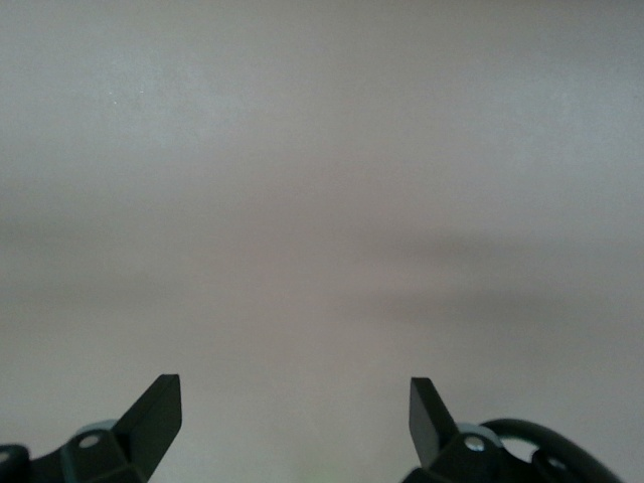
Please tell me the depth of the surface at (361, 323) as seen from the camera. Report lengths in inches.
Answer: approx. 22 in
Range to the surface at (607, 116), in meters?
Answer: approx. 0.50 m
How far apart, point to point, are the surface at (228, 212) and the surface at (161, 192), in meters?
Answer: approx. 0.10 m
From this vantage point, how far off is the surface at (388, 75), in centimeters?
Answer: approx. 50 cm
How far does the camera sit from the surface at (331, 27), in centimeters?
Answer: approx. 48 cm
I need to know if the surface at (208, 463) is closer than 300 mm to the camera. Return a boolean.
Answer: false
